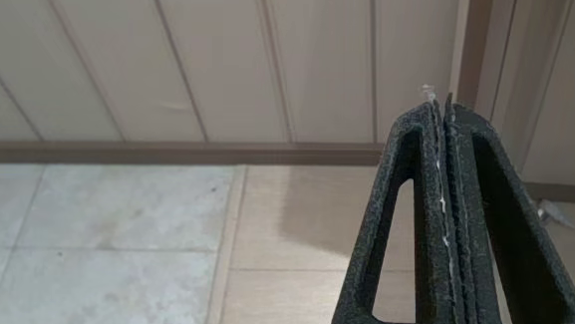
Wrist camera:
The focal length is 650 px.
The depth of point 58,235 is 1.03 m.
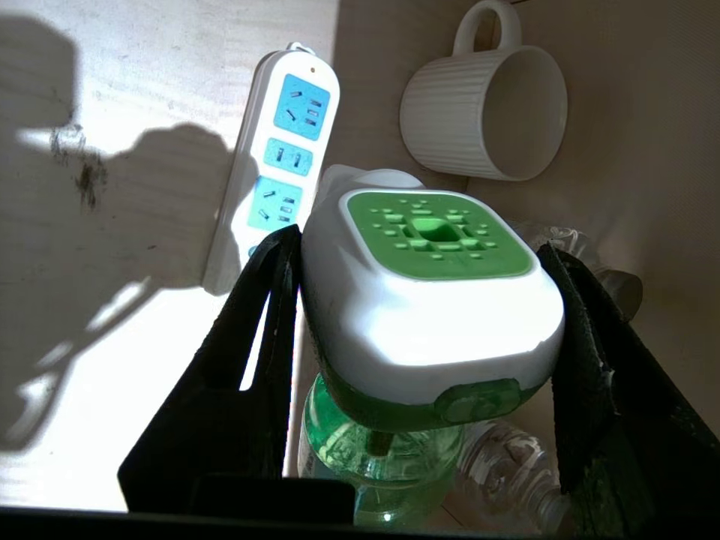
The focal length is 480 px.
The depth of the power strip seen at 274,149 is 0.32 m.
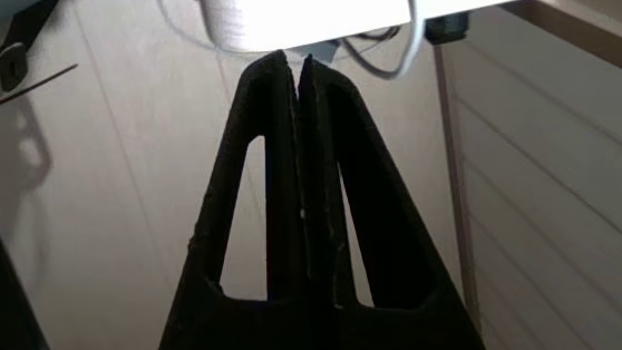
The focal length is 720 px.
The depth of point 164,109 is 1.27 m.
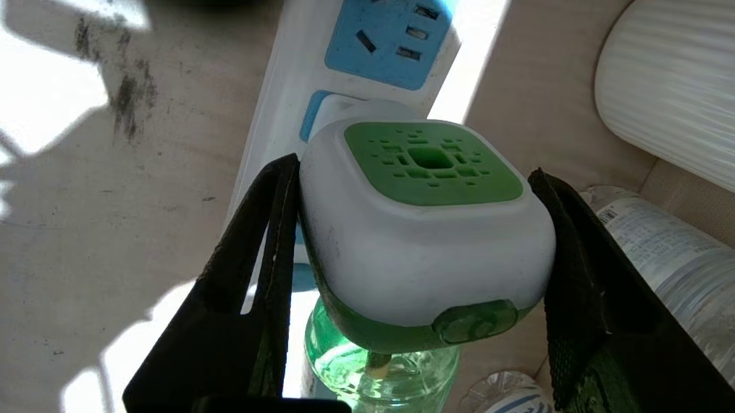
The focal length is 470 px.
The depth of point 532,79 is 0.24 m.
